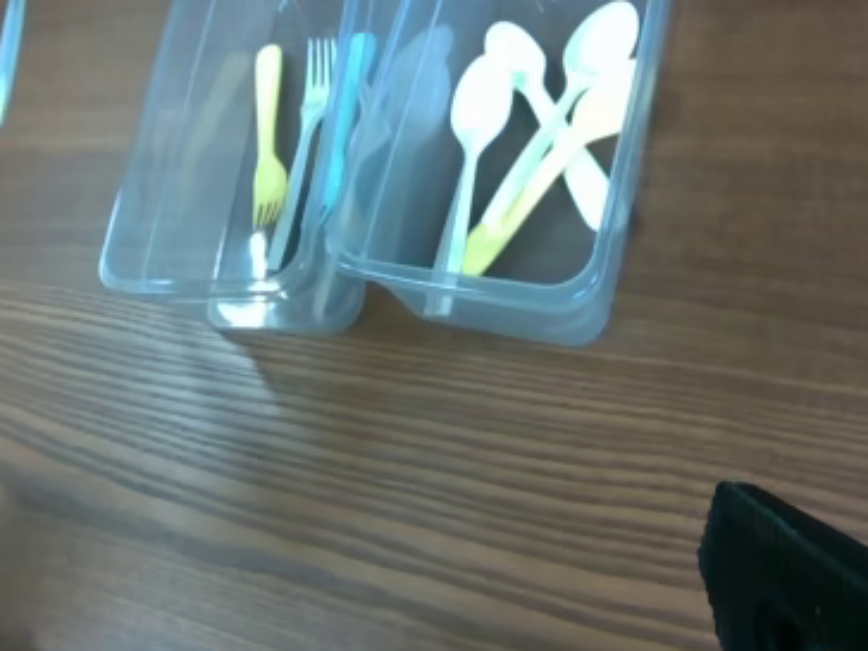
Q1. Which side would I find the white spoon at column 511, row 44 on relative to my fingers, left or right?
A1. Right.

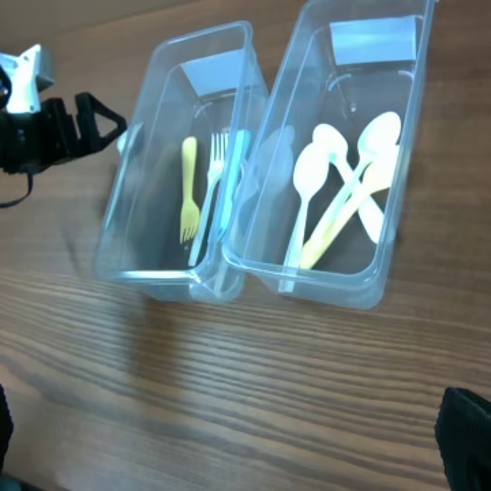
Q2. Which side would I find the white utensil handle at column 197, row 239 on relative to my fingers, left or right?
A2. Left.

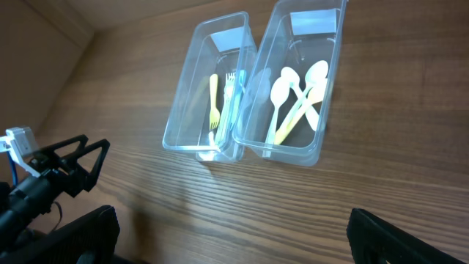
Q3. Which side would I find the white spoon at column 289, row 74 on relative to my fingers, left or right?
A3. Right.

